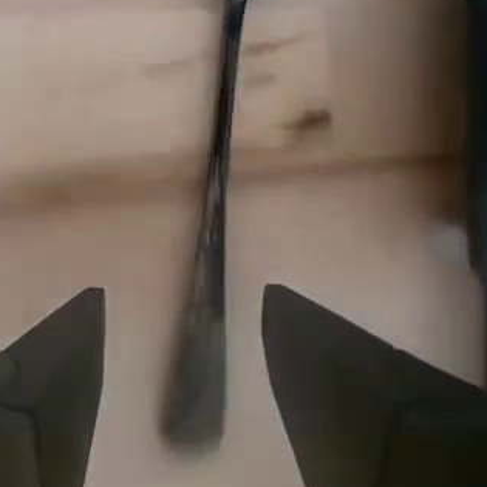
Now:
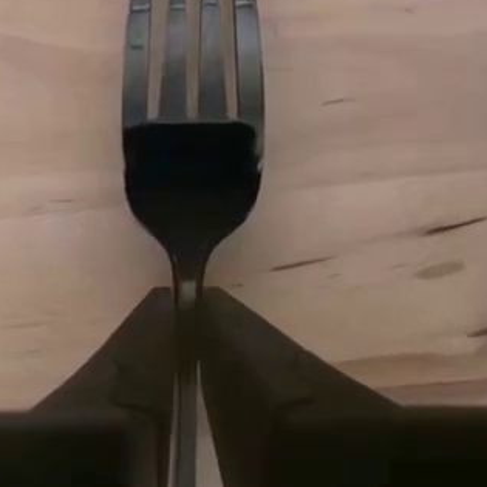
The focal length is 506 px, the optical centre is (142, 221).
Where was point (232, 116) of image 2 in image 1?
out of view
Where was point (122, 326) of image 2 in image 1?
on the gripper
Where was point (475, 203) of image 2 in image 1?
[281, 32]
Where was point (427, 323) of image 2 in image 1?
[252, 121]
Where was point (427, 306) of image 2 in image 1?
[252, 108]
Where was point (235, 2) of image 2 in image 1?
out of view
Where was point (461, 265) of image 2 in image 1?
[274, 77]
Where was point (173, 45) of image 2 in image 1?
out of view
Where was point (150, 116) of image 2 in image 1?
out of view
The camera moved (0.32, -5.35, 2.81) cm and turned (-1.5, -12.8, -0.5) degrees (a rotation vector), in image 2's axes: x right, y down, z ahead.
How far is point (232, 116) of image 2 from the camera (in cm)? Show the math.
In image 1: out of view, so can't triangulate
Estimated depth ≈ 9.4 cm
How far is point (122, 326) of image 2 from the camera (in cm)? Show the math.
In image 1: it moves with the camera, so can't triangulate
Estimated depth ≈ 8.4 cm
